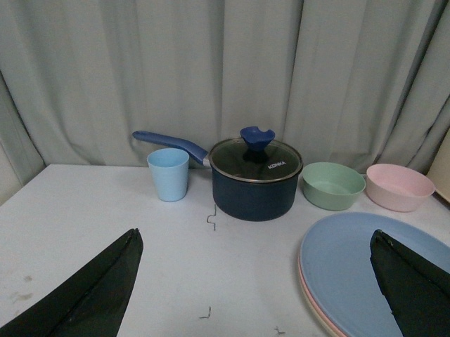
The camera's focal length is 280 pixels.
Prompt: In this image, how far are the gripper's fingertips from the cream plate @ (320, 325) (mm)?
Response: About 303 mm

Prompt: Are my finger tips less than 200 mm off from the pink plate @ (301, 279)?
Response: No

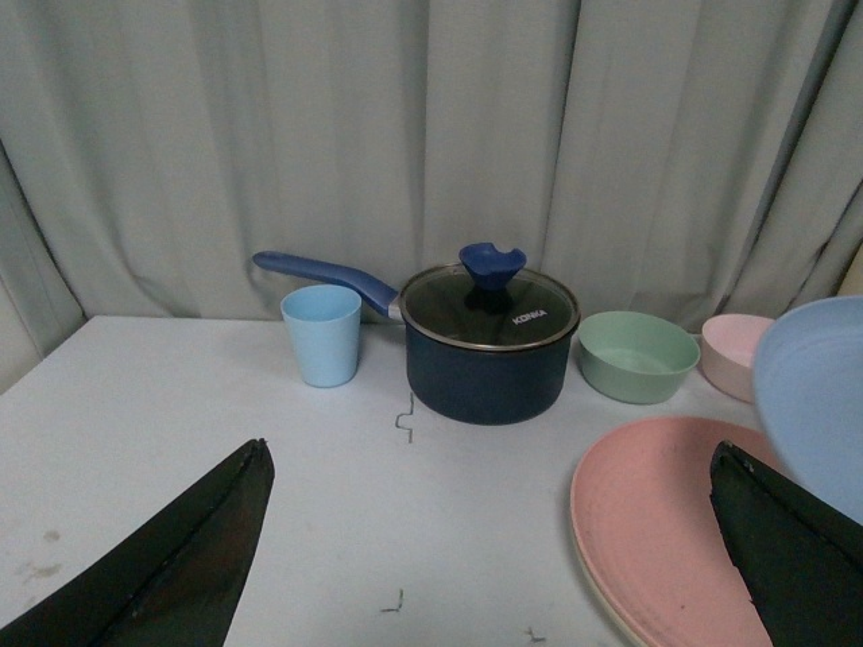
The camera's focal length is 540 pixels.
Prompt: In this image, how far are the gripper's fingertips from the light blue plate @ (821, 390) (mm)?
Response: About 337 mm

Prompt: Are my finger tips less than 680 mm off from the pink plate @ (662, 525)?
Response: Yes

